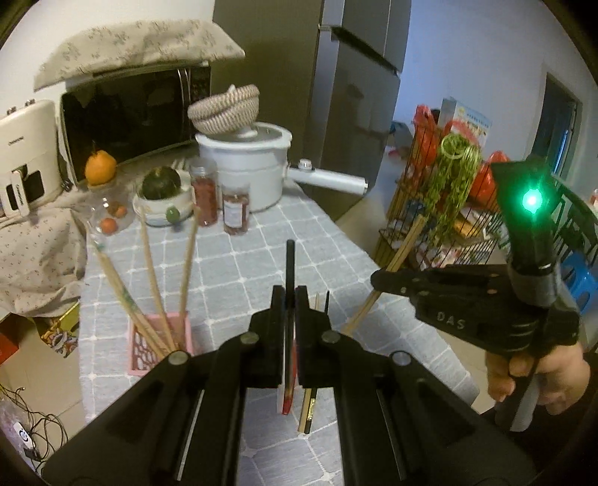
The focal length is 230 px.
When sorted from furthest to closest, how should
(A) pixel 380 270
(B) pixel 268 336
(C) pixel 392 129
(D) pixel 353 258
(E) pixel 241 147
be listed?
(C) pixel 392 129, (D) pixel 353 258, (E) pixel 241 147, (A) pixel 380 270, (B) pixel 268 336

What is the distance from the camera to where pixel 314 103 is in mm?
590

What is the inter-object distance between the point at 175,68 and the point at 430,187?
0.70m

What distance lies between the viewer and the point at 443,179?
1.275 ft

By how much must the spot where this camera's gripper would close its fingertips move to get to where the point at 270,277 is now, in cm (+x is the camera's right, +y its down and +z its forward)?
(-3.3, 4.2, 28.4)

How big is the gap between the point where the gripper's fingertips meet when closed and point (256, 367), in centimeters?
6.5

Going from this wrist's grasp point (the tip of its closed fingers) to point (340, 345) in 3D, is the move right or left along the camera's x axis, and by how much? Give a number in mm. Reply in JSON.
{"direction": "right", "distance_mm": 18}

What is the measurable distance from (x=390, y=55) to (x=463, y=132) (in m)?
0.70

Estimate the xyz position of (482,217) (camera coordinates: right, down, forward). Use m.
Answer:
(0.473, -0.044, 0.412)

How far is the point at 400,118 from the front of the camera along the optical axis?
2.35 m

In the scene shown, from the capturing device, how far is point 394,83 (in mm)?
916

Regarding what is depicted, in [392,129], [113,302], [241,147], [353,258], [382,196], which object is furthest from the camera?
[392,129]

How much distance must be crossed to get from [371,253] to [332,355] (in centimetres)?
97.6

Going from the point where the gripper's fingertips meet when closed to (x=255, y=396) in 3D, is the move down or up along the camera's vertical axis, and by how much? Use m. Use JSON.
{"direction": "down", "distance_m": 0.175}

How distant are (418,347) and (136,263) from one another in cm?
54.2

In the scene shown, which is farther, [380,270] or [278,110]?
[278,110]

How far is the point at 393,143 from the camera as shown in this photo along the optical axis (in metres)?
2.42

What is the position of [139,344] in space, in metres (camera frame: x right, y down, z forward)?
(-0.172, 0.126, 0.203)

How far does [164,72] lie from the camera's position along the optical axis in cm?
42.2

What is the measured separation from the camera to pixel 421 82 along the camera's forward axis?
6.378 ft

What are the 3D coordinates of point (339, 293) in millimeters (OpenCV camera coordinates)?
(91, 104, 399)

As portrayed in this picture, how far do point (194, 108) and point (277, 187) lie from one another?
280 mm

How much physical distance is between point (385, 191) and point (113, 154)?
62.30 inches

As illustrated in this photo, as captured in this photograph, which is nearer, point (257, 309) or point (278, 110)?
point (257, 309)

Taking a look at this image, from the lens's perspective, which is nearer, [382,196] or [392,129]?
[382,196]

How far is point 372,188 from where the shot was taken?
1.43 metres

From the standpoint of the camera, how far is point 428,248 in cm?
52.4
